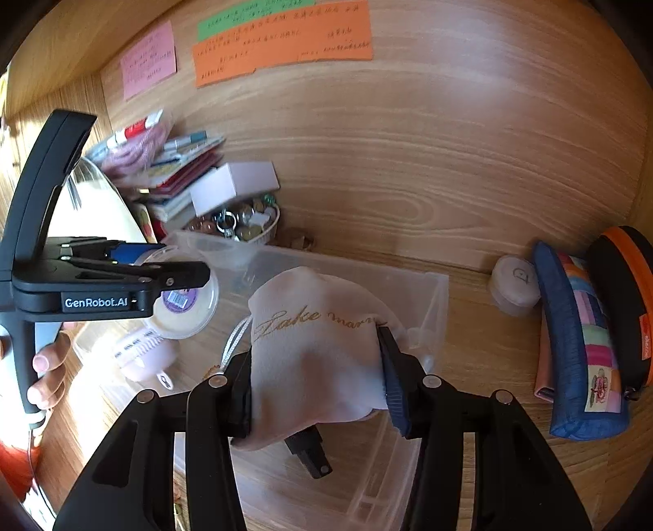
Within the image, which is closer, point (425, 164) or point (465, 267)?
point (425, 164)

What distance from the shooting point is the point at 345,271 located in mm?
174

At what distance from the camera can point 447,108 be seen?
0.164 meters

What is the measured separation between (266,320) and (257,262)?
0.109 metres

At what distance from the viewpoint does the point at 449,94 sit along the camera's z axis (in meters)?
0.155

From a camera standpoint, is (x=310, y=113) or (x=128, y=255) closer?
(x=128, y=255)

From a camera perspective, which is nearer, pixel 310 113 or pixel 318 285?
pixel 318 285

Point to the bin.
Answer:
[432, 310]

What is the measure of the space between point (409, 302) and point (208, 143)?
265 mm

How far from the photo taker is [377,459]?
0.134m

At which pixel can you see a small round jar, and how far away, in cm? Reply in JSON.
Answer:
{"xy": [514, 286], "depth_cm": 19.8}

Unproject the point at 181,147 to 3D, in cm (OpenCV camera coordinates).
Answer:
(-16.4, -14.3, 23.1)

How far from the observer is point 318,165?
0.815 feet

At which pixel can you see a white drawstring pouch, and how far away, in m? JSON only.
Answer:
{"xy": [314, 351], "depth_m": 0.093}

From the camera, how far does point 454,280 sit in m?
0.250

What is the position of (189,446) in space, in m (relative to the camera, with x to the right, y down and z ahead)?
(-0.034, 0.045, 0.047)

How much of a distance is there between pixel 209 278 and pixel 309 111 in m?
0.180

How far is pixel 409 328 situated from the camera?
0.620 ft

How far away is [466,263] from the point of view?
25.6cm

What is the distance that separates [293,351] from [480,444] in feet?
0.253

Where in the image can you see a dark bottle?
[308, 449]
